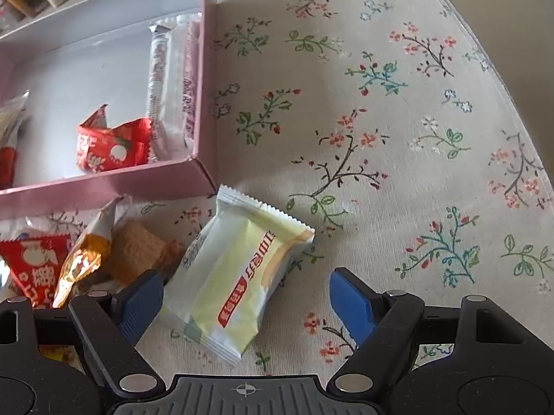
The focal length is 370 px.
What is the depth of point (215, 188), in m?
0.23
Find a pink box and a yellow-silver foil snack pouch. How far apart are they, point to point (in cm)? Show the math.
Pink box: at (80, 57), depth ~ 32.3 cm
Yellow-silver foil snack pouch: at (234, 266), depth ~ 19.6 cm
Gap across the image ~ 23.3 cm
Depth gap = 32.3 - 19.6 = 12.7 cm
Distance = sqrt(gap across the image**2 + depth gap**2) = sqrt(23.3**2 + 12.7**2) = 26.5 cm
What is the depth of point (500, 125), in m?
0.20
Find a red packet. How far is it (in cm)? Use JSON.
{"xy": [105, 148], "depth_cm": 22.3}
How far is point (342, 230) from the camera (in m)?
0.20
